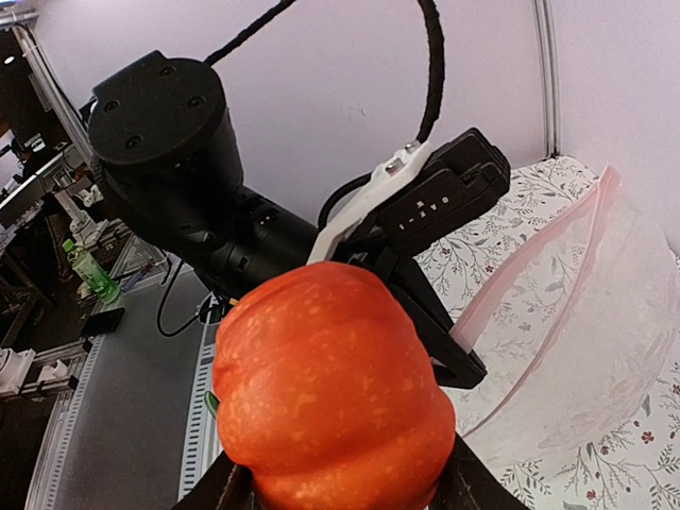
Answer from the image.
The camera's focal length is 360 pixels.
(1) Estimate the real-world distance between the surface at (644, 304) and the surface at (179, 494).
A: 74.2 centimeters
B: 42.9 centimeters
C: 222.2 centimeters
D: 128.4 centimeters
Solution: A
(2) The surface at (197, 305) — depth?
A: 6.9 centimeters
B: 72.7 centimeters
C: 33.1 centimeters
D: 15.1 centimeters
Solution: B
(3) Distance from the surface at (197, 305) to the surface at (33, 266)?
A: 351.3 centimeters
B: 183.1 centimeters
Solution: A
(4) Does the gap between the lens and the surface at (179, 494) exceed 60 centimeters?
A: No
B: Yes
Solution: A
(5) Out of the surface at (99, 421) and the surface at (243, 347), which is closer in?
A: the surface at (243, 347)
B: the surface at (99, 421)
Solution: A
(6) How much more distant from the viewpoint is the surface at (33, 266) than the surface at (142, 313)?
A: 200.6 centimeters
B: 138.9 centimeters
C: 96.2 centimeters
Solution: A
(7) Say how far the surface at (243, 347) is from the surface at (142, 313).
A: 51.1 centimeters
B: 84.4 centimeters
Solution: B
